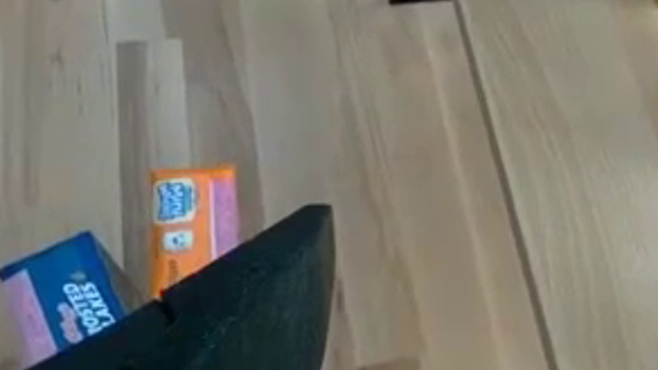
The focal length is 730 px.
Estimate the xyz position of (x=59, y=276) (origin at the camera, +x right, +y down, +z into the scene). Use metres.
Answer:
(-0.118, 0.039, 0.356)

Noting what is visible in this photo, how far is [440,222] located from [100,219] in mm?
220

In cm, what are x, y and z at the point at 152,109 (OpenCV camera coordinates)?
(-11.8, -5.3, 52.4)

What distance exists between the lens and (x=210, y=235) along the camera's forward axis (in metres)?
0.364

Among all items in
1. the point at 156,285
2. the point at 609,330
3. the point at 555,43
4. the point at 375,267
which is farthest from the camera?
the point at 375,267

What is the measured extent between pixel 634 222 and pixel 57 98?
0.383 meters

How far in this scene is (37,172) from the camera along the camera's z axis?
0.505 metres

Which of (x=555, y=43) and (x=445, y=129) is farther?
(x=445, y=129)

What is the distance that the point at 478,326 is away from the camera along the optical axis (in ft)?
1.580

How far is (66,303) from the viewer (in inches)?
13.86

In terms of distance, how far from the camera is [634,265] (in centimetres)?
34.7

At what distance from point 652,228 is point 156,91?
343 mm

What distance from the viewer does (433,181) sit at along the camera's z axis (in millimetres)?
517

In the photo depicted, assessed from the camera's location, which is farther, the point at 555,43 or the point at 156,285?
the point at 555,43

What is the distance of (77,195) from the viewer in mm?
500

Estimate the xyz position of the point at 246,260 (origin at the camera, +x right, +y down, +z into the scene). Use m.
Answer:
(-0.009, 0.009, 0.089)

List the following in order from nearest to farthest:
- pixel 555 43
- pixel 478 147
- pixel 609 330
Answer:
pixel 609 330 → pixel 555 43 → pixel 478 147

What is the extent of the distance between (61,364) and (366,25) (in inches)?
20.14

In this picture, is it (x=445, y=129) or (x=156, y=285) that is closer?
(x=156, y=285)

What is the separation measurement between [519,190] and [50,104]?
12.93 inches

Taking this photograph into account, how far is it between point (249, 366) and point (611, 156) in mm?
329

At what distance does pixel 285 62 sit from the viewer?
1.786 ft

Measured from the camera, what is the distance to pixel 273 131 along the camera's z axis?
524mm
